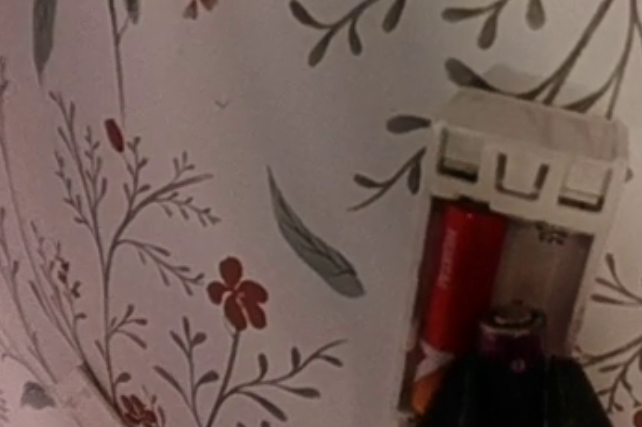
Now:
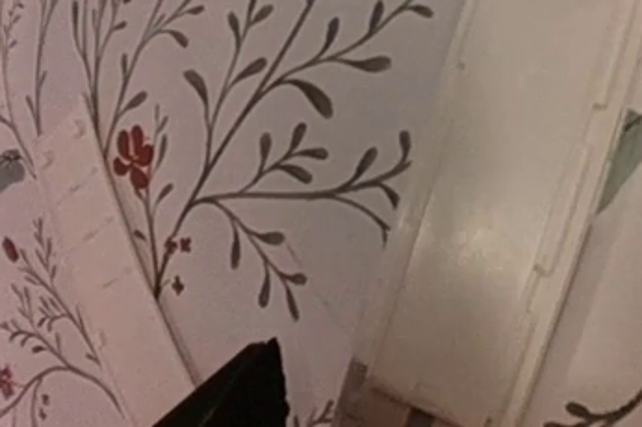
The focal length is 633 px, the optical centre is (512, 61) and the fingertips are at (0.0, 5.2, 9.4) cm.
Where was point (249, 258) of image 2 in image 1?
out of view
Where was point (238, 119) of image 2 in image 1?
[213, 409]
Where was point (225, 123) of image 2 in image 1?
[204, 409]
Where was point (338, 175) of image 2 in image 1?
out of view
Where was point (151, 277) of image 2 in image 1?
out of view
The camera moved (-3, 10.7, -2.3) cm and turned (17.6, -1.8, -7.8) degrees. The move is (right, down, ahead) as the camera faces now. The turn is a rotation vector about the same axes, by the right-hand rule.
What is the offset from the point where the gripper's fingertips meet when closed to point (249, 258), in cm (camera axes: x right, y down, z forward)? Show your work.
In image 1: out of view, so can't triangulate
Estimated depth ≈ 12.6 cm
Right of the camera ≈ -5.7 cm
Down from the camera ≈ 4.3 cm
From the fingertips = (right, down, depth) - fingertips = (-5.7, 4.3, 12.6) - (0.0, 5.2, 9.4) = (-5.7, -0.9, 3.2) cm
Between the fingers? no
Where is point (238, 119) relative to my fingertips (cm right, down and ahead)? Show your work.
In image 1: (213, 409)
Lens distortion: too large to triangulate
Estimated depth ≈ 13.2 cm
Right of the camera ≈ -6.1 cm
Down from the camera ≈ 1.3 cm
From the fingertips = (right, down, depth) - fingertips = (-6.1, 1.3, 13.2) - (0.0, 5.2, 9.4) = (-6.1, -3.9, 3.8) cm
Between the fingers? no
